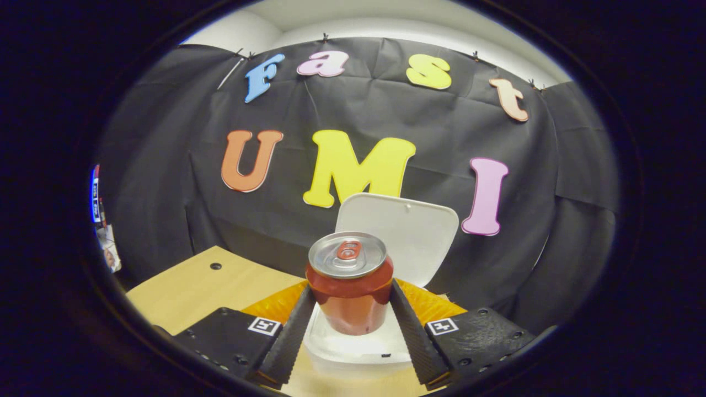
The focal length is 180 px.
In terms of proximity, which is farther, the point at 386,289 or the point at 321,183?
the point at 321,183

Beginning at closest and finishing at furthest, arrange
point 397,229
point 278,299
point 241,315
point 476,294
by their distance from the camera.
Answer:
point 241,315
point 278,299
point 397,229
point 476,294

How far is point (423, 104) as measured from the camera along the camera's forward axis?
1.697ft

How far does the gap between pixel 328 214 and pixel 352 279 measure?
1.696ft

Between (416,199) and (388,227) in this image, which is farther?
(416,199)

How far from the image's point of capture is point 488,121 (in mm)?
457

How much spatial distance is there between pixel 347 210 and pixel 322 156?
397mm

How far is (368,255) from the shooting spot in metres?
0.117

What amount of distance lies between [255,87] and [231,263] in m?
0.975

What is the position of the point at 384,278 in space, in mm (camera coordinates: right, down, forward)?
(20, 57, 110)

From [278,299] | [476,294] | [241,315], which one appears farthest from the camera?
[476,294]

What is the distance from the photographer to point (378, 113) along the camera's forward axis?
0.545m

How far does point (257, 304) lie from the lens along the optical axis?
8.7 cm

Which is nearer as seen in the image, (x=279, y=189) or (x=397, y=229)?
(x=397, y=229)

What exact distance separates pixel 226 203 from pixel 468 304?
1235mm

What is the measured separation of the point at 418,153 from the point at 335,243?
0.520 meters

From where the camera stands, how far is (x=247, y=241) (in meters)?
0.670

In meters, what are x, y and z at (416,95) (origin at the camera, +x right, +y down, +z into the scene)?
(0.231, -0.470, 0.516)

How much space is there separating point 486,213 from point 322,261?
1.963 feet

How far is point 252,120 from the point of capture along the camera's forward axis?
23.84 inches

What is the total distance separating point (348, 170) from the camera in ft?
1.901

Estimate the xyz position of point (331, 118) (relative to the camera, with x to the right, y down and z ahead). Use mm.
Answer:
(-86, -353, 563)

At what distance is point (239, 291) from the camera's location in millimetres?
475
